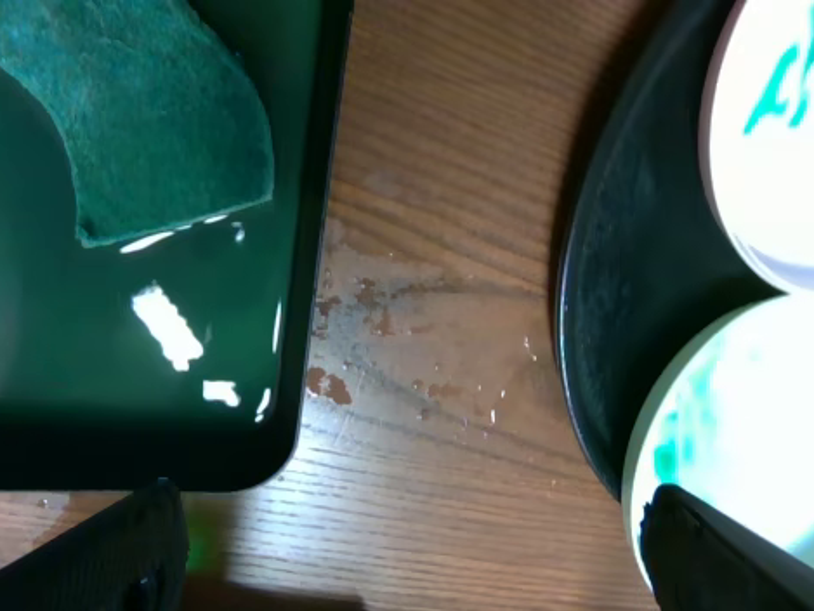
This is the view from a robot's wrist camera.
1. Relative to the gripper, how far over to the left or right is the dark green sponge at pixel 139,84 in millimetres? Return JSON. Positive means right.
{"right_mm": -84}
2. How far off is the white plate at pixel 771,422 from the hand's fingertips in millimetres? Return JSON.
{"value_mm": 290}
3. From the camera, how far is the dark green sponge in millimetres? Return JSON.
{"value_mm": 172}
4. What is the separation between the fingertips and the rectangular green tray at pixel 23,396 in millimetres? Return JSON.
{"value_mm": 197}
